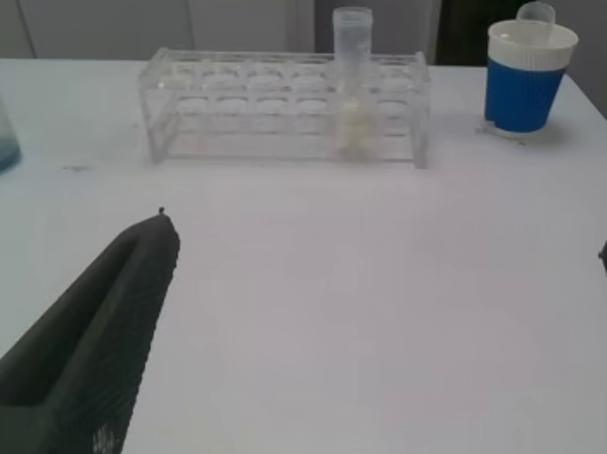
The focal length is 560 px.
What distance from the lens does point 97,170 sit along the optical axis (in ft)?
1.62

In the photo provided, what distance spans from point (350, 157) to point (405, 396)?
25.4 centimetres

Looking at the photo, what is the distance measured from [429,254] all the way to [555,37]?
10.22 inches

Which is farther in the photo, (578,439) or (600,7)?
(600,7)

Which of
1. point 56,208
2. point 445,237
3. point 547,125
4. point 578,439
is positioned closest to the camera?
point 578,439

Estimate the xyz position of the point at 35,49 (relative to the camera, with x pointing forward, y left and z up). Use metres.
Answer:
(1.473, 0.662, 0.440)

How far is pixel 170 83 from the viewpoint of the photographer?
19.22 inches

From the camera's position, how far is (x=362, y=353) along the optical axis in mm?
319

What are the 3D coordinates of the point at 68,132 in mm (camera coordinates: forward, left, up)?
(554, 221, 89)

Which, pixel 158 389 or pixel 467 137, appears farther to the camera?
pixel 467 137

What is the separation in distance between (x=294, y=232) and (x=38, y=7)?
128.5 centimetres

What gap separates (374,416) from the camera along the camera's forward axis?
284mm

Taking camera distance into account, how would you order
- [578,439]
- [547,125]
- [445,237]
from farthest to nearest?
[547,125] → [445,237] → [578,439]

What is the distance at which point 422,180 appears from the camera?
1.533 ft

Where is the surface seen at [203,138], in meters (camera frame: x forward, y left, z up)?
(0.522, 0.089, 0.079)

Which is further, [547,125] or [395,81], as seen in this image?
[547,125]

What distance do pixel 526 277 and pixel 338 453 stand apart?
7.17 inches

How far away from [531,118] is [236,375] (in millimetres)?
369

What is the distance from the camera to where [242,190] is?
1.515 feet

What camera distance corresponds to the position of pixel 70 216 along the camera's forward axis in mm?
439

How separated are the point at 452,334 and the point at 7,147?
1.310ft

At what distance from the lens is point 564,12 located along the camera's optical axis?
1.44m

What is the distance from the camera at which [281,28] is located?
1146 millimetres
